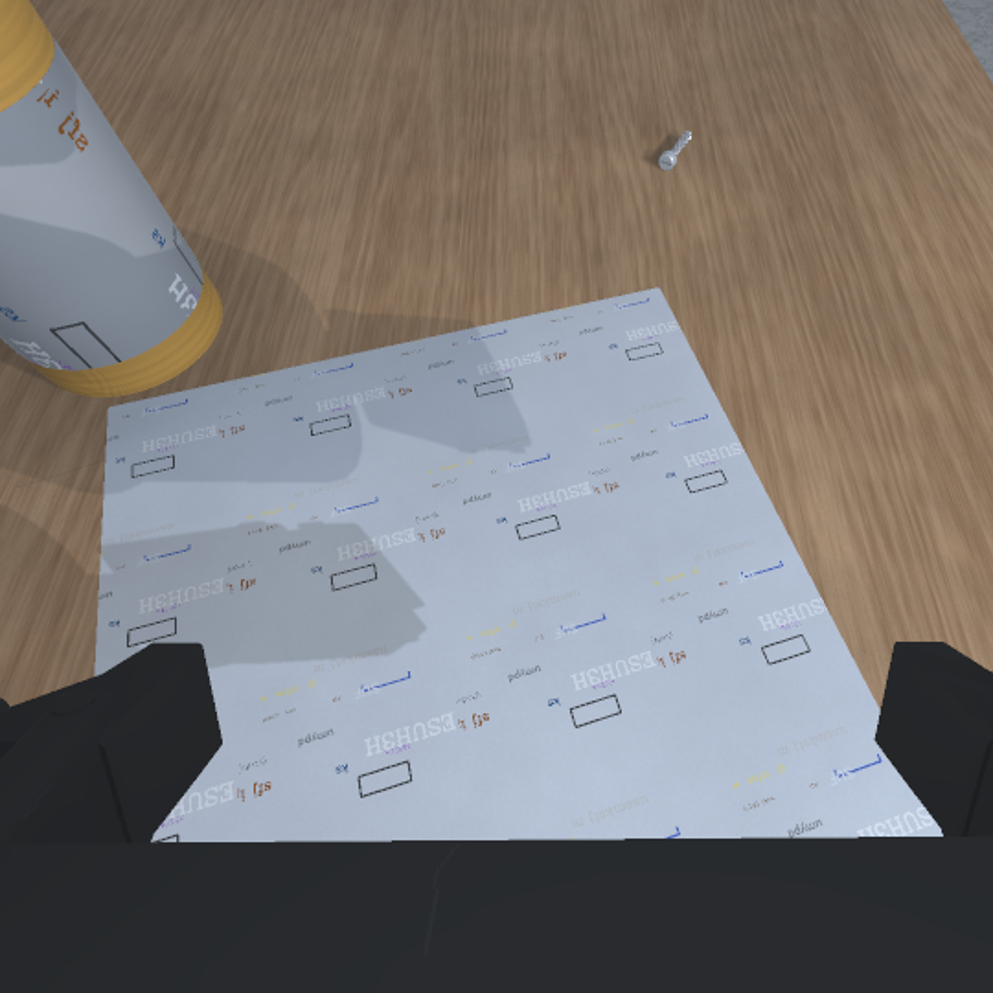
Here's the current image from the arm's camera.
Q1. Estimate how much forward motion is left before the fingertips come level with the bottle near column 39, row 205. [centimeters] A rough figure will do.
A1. Around 10cm to go.

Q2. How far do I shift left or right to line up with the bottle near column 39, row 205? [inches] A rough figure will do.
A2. 5in to the left, more or less.

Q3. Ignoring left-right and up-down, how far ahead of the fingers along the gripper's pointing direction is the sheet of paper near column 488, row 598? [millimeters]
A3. It's 82mm.

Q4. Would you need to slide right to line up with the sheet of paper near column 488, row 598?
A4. no

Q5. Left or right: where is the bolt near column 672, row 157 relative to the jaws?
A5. The answer is right.

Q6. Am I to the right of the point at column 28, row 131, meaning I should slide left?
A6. yes

